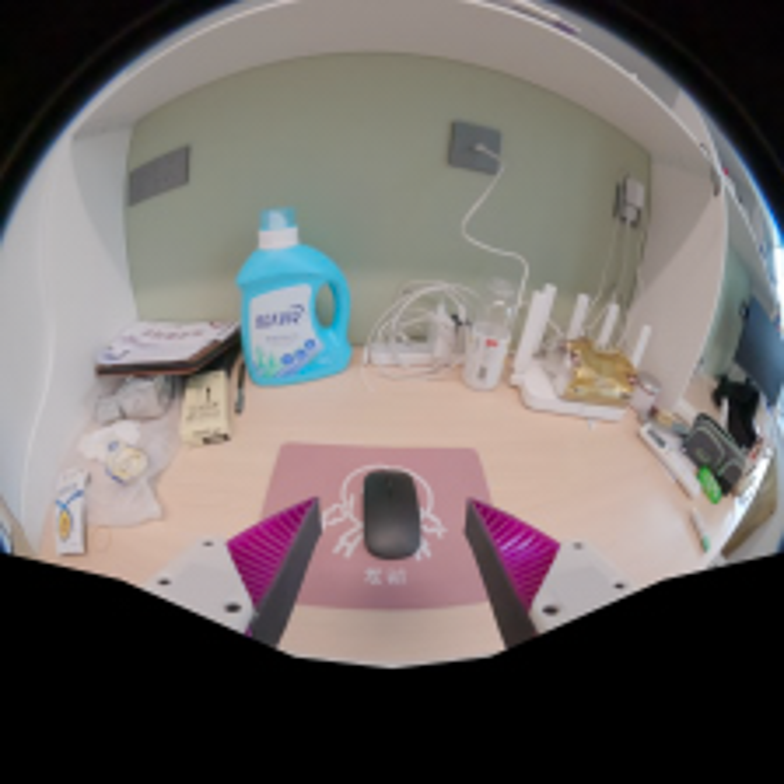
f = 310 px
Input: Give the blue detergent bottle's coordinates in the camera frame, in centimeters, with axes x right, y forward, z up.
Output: (-16.2, 44.1, 7.5)
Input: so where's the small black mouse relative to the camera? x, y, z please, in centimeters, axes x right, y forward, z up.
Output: (-0.2, 31.0, -11.0)
